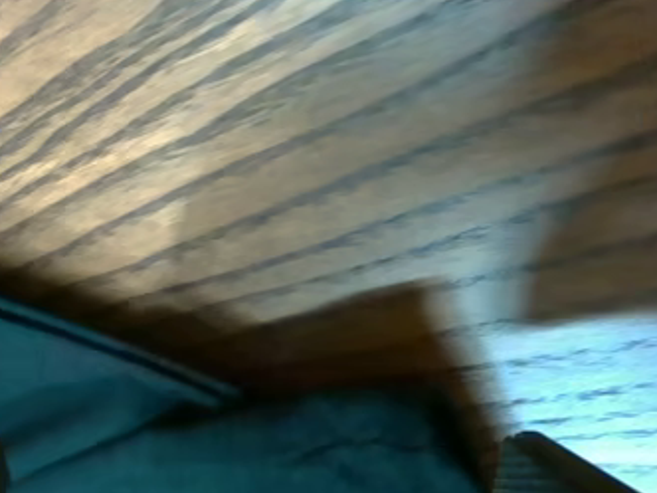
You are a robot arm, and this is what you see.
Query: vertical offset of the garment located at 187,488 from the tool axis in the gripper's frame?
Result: Down 0.043m.
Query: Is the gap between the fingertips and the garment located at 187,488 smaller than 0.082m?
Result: Yes.
